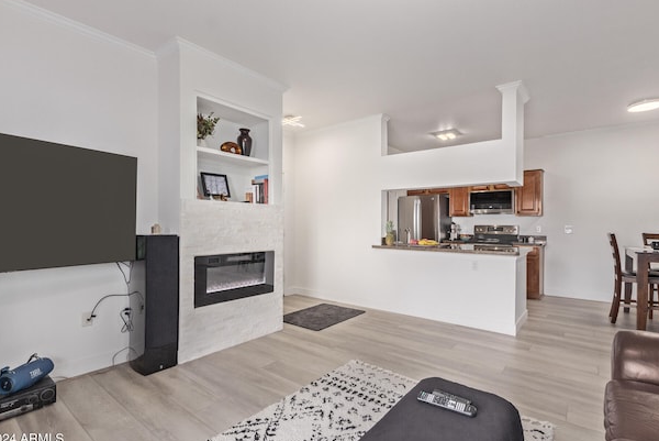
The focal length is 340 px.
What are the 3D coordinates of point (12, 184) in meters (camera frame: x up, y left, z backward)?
(0.23, 2.02, -2.23)

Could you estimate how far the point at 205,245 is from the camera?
319 cm

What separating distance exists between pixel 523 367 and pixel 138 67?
4.36m

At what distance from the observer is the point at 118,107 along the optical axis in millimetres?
3076

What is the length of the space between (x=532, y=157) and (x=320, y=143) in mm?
3694

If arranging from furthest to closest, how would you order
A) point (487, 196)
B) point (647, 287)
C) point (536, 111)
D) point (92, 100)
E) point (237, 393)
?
point (487, 196), point (536, 111), point (647, 287), point (92, 100), point (237, 393)

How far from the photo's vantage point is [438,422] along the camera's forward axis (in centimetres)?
136

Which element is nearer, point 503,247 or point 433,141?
point 503,247

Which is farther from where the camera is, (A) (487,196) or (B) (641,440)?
(A) (487,196)

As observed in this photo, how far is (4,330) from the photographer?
8.10 ft

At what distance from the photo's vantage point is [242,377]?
8.94 ft

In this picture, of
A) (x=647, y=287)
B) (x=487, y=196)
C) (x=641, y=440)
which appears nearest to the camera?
(x=641, y=440)

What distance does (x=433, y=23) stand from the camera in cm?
268

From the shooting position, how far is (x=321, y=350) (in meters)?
3.31

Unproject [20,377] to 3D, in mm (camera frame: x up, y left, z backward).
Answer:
(-1010, 1983, -2229)

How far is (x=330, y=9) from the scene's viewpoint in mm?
2523

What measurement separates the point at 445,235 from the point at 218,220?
468 centimetres

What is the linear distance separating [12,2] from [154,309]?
2441 mm

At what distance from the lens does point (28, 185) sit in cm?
230

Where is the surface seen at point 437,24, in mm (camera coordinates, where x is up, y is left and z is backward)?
(1537, -854, -2693)

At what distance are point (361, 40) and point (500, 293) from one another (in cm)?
306

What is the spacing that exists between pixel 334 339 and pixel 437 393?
7.09 feet

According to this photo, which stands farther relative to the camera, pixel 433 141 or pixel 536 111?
pixel 433 141
